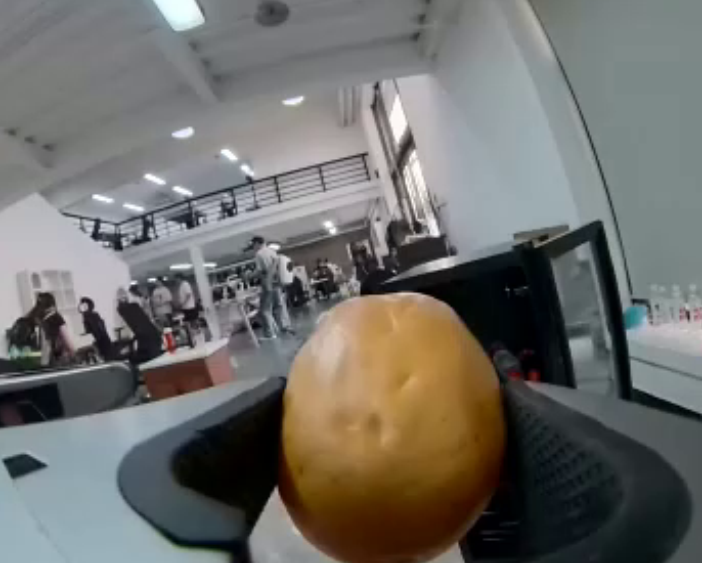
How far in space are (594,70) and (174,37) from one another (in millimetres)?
2628

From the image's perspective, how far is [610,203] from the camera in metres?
1.34

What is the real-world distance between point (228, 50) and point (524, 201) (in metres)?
2.59

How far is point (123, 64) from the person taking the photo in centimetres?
179.8

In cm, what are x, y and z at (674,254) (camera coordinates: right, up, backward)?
(155.2, 5.8, -102.9)

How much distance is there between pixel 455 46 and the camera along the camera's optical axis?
1.98m

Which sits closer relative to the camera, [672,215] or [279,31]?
[672,215]

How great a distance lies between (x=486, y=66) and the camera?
1.69 meters

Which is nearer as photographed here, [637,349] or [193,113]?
[637,349]

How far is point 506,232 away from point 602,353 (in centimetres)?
166.5

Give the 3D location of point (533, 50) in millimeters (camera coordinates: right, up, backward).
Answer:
(1060, 1343, -1303)

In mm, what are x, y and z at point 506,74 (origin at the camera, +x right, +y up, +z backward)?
(974, 1295, -1521)

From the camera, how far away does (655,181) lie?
39.75 inches

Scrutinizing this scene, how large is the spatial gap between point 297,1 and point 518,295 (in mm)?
2429

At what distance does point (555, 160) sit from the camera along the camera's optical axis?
1.40 m

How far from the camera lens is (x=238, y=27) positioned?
180.9cm

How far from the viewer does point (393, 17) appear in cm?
205.7

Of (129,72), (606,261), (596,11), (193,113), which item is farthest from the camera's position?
(193,113)

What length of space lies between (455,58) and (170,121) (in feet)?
8.56

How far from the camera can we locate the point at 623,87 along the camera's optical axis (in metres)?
0.97

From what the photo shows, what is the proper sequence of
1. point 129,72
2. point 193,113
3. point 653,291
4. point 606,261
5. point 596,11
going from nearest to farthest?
1. point 606,261
2. point 596,11
3. point 653,291
4. point 129,72
5. point 193,113

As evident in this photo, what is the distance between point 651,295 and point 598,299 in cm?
98.8

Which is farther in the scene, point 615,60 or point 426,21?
point 426,21
